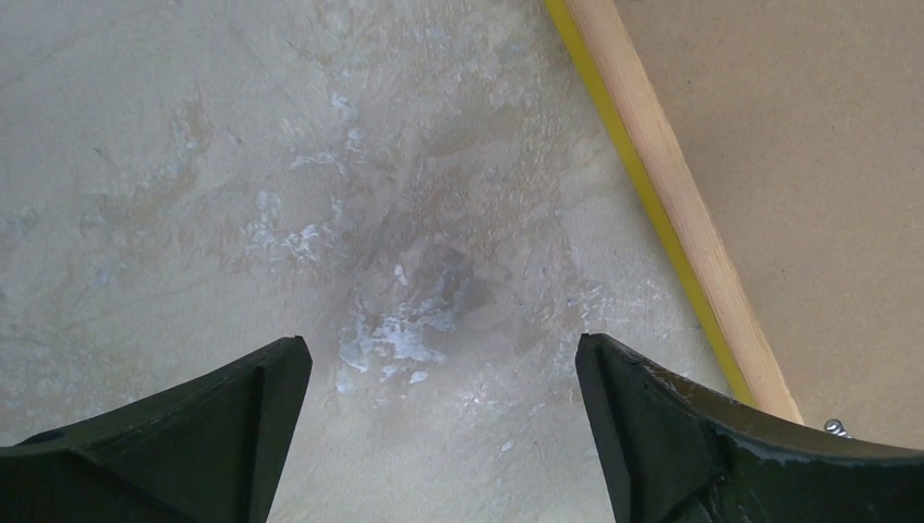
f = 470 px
Query: L/R offset to the brown backing board at (x=787, y=78) from the tips?
Result: Right 13.2 cm
Query: In this picture, how far from the camera is the brown backing board at (x=787, y=78)?
Result: 18.0 cm
